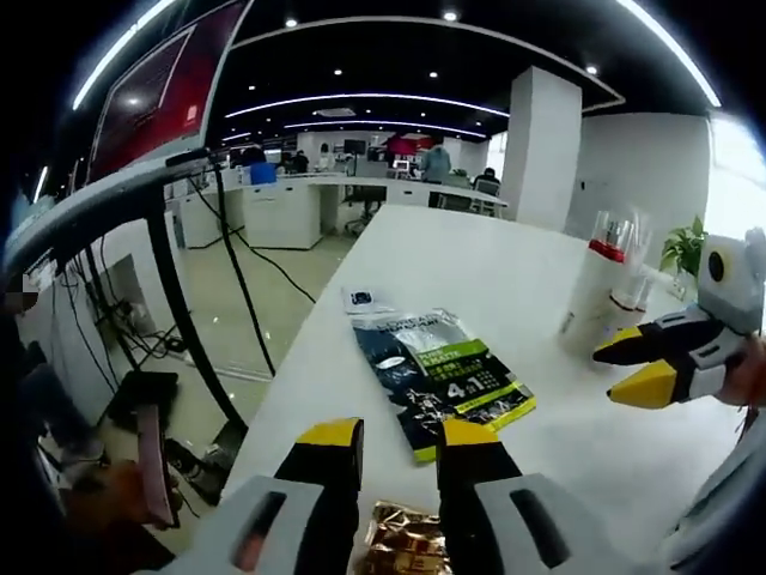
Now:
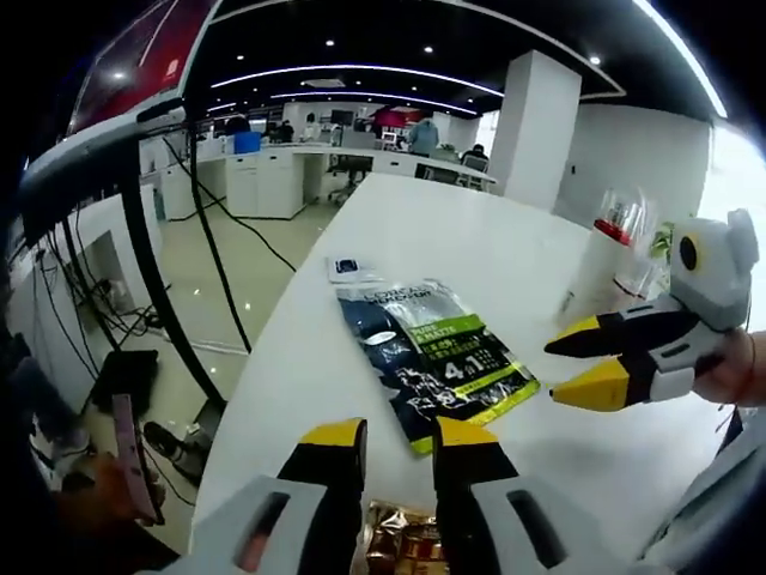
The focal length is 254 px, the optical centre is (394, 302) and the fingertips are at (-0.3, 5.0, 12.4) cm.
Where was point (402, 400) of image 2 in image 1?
[408, 415]
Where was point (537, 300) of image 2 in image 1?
[538, 322]
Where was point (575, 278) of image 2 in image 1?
[573, 299]
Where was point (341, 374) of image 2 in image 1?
[354, 394]
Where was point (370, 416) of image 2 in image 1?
[377, 428]
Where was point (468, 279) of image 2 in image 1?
[473, 307]
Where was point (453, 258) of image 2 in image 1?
[460, 287]
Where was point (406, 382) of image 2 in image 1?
[413, 400]
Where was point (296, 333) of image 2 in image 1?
[316, 358]
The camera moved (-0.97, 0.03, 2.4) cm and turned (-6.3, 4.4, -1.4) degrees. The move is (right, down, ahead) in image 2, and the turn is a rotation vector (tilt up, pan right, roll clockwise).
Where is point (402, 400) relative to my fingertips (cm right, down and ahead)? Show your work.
In image 1: (408, 415)
Lens distortion: too large to triangulate
Depth ≈ 14.7 cm
Right of the camera ≈ 0.5 cm
Down from the camera ≈ 5.9 cm
Offset = (right, down, depth) − fingertips = (0.5, 5.9, 14.7) − (-0.3, 5.0, 12.4) = (0.8, 0.9, 2.3) cm
Between the fingers? no
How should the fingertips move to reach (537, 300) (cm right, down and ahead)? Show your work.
In image 1: (538, 322)
Lens distortion: too large to triangulate
Depth ≈ 27.1 cm
Right of the camera ≈ 17.3 cm
Down from the camera ≈ -0.3 cm
Offset = (right, down, depth) − fingertips = (17.3, -0.3, 27.1) − (-0.3, 5.0, 12.4) = (17.6, -5.3, 14.7) cm
Between the fingers? no
